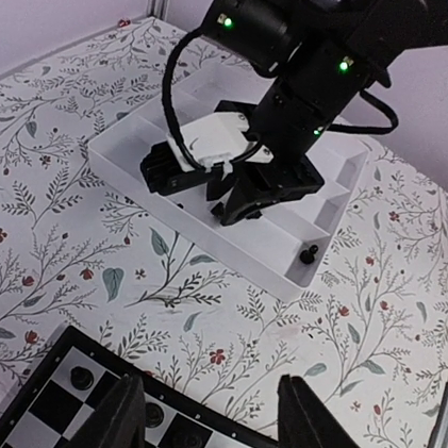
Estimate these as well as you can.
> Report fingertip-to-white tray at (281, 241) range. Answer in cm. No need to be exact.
30
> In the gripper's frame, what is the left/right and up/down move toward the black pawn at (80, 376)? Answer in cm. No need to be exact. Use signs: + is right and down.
-10, 13
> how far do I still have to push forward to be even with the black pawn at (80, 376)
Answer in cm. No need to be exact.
10
